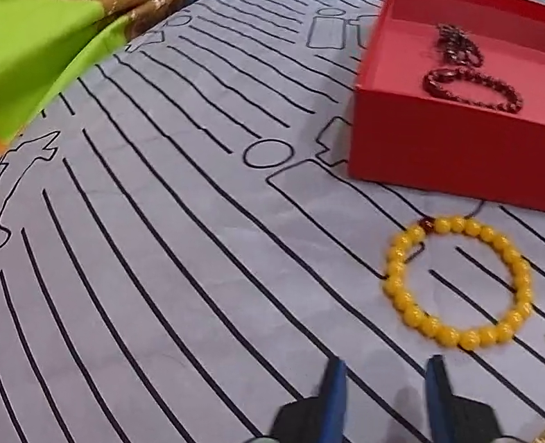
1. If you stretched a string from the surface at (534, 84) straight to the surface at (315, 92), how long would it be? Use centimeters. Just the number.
17.1
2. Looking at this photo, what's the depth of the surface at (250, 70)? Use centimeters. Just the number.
28.3
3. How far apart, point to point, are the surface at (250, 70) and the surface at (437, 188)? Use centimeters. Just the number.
16.1
